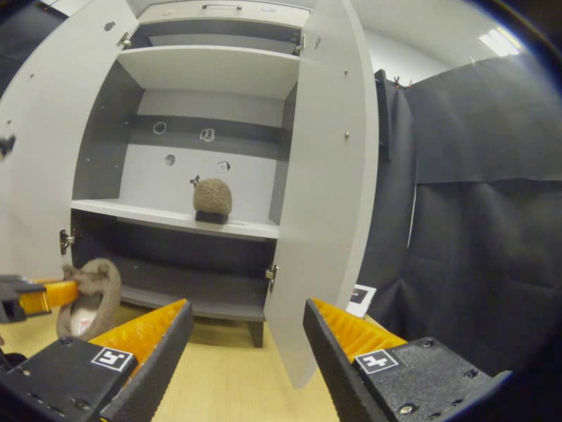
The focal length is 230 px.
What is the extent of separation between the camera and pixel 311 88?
0.332 metres

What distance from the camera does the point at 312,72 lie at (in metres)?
0.333

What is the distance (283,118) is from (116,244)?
700 millimetres

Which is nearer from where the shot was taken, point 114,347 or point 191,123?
point 114,347

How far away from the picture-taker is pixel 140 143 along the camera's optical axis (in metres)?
0.592

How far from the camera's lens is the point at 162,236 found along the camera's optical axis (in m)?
0.593

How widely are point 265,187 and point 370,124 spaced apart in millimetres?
528

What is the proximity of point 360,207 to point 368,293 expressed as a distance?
0.602 meters

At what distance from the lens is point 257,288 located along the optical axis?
0.524 m

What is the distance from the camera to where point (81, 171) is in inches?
14.10

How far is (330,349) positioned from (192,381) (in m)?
0.354

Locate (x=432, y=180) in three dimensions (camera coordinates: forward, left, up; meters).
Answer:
(0.904, -0.737, 0.163)

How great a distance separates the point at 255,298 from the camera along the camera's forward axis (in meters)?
0.464

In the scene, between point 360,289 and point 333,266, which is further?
point 360,289

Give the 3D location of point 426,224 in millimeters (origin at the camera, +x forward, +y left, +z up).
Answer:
(929, -706, -70)

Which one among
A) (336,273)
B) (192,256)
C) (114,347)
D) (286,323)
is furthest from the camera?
(192,256)

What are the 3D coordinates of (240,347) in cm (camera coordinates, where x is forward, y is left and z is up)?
(40.6, 7.7, -33.9)

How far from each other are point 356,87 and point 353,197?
0.131 m

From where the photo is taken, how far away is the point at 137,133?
1.916ft

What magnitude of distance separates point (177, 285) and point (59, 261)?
278 mm

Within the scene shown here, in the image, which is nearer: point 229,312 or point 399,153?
point 229,312

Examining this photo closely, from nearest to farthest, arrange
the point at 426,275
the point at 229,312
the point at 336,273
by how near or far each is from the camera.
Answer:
the point at 336,273 → the point at 229,312 → the point at 426,275

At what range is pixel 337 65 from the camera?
0.770ft
